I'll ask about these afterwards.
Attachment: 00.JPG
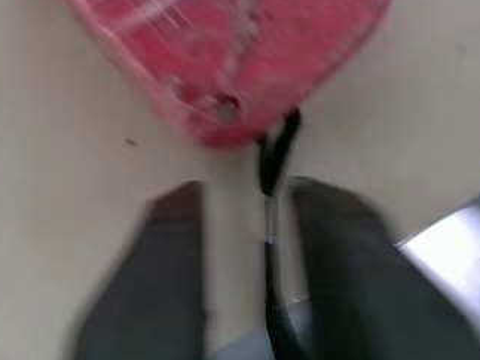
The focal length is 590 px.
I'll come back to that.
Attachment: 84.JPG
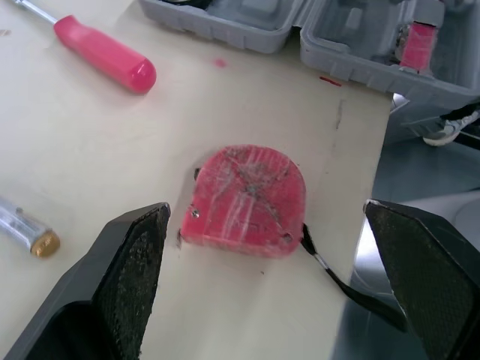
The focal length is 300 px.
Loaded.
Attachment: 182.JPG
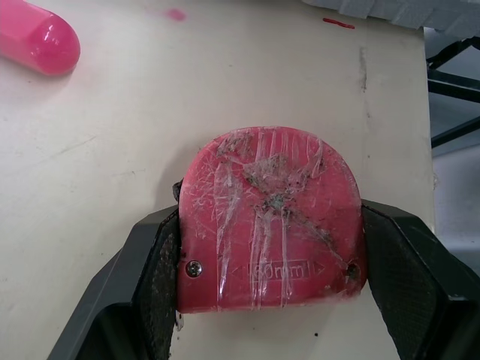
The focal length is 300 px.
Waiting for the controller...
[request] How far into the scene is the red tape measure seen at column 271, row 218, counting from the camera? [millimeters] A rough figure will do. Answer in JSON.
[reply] {"result_mm": 87}
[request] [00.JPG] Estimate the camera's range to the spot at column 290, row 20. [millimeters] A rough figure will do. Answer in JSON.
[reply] {"result_mm": 93}
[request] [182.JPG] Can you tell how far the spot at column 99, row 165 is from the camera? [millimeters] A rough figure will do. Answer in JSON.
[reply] {"result_mm": 108}
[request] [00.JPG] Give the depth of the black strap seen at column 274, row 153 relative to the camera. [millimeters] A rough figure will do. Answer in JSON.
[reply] {"result_mm": 107}
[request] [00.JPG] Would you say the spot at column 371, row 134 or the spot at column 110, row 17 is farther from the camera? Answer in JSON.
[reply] {"result": "spot at column 371, row 134"}
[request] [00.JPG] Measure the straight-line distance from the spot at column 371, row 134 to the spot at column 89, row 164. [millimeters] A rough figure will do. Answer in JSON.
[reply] {"result_mm": 53}
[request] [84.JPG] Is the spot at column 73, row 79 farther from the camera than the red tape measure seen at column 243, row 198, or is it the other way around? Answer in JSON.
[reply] {"result": "spot at column 73, row 79"}
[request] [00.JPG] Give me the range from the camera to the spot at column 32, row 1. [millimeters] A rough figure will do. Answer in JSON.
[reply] {"result_mm": 104}
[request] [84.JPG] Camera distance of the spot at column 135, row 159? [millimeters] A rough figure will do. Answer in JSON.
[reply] {"result_mm": 165}
